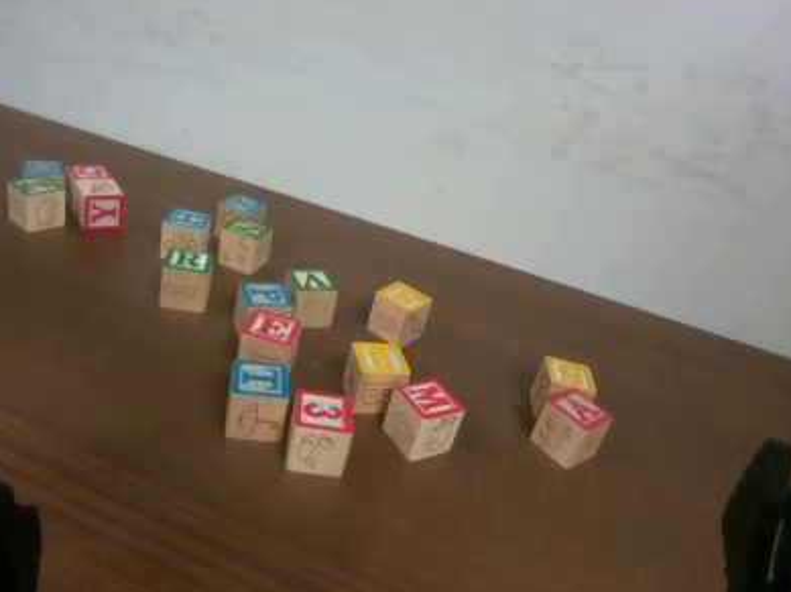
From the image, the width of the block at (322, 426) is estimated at 30 millimetres.
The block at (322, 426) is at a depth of 328 millimetres.
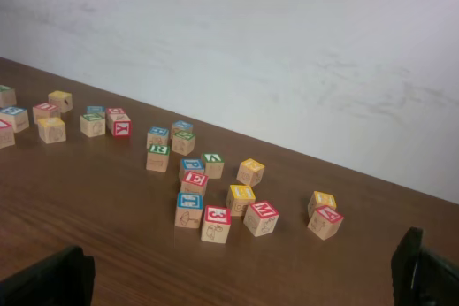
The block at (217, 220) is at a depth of 330 millimetres.
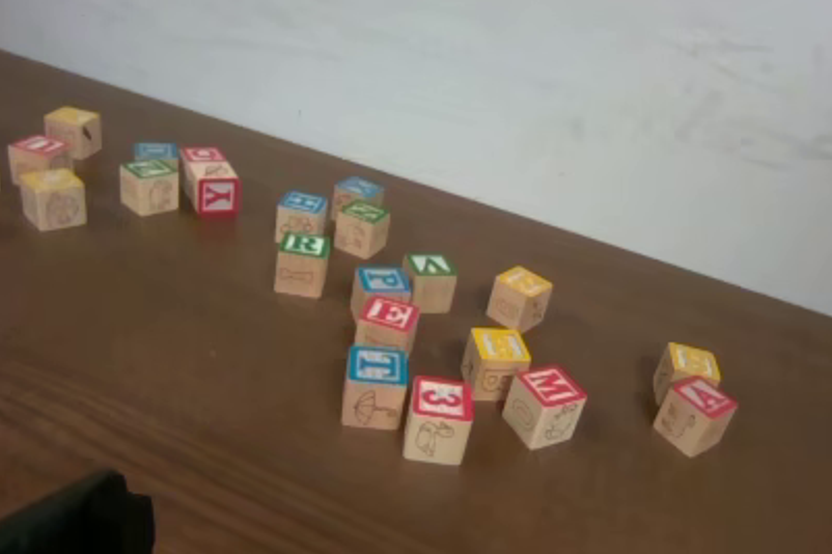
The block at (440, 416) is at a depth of 328 millimetres.
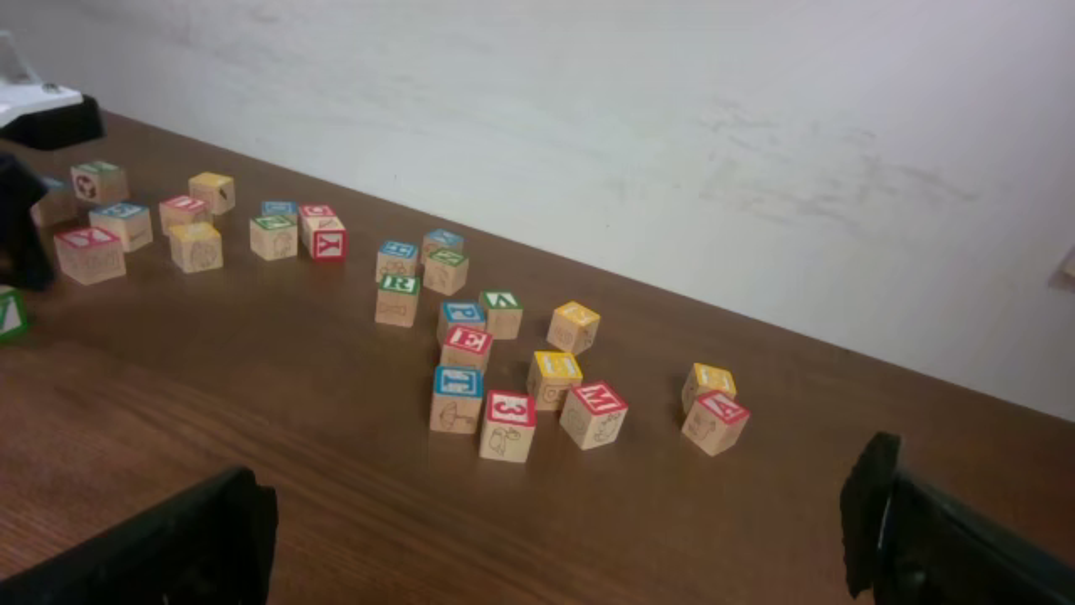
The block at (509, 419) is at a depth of 330 millimetres.
